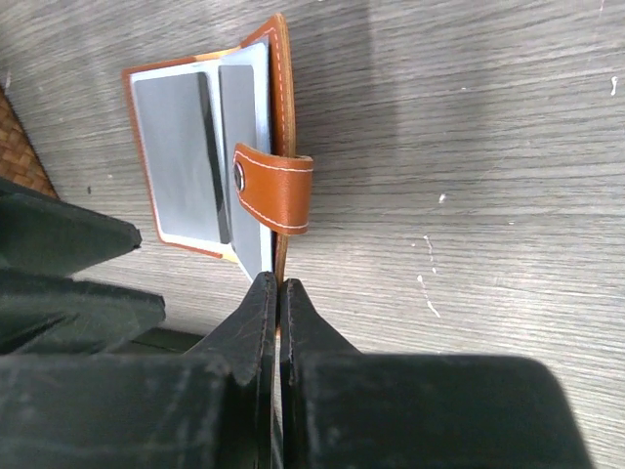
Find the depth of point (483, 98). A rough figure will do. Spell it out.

one hundred fifty-one millimetres

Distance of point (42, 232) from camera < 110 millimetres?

no

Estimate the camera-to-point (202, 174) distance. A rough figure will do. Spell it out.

two hundred twelve millimetres

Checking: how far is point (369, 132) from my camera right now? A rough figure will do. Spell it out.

one hundred seventy-five millimetres

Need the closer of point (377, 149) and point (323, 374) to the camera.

point (323, 374)

